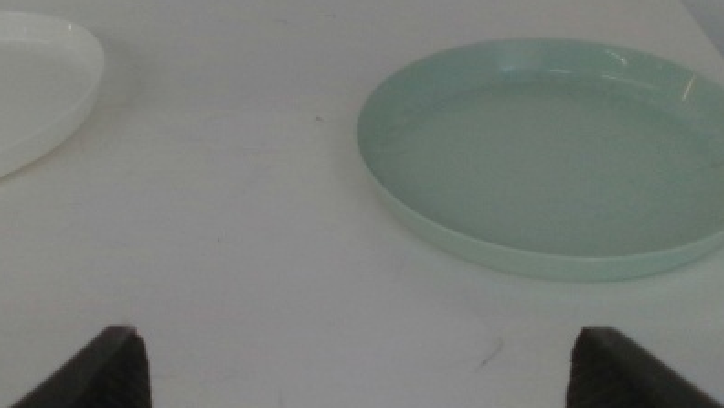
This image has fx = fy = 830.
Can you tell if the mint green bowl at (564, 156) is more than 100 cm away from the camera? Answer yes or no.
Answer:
No.
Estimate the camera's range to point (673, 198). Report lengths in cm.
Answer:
38.2
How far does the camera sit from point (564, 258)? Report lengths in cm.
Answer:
32.4
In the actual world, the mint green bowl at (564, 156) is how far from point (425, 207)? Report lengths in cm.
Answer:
7.9
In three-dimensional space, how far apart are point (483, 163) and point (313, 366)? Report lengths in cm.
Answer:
14.7
